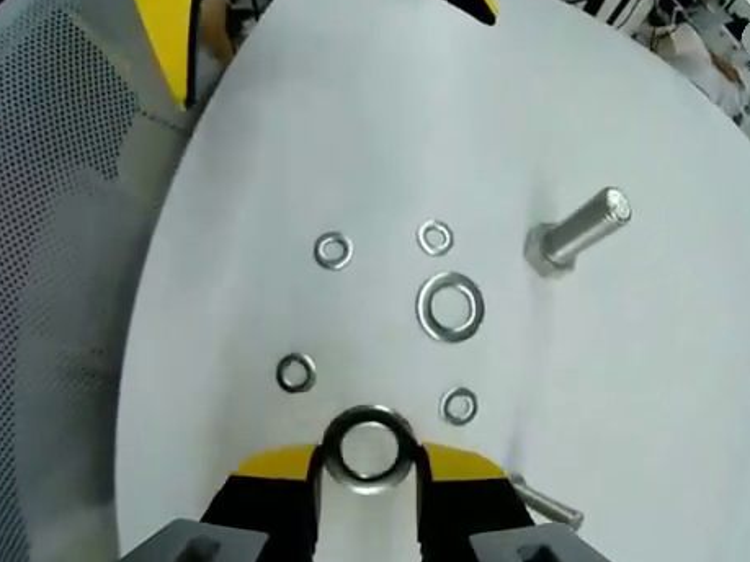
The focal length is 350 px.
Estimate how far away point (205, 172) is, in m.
0.183
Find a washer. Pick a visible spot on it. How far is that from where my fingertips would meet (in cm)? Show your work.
Where the fingertips would meet: pixel (365, 453), depth ≈ 12.5 cm
Washer: pixel (446, 280), depth ≈ 17.2 cm
Forward = object depth − fingertip depth = 17.2 − 12.5 = 4.7 cm
Right of the fingertips ≈ 4.3 cm
Down from the fingertips ≈ -6.9 cm
Straight-line distance = √(forward² + right² + down²) = √(4.7² + 4.3² + (-6.9)²) = 9.4 cm
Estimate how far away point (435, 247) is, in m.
0.176
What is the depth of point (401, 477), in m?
0.122
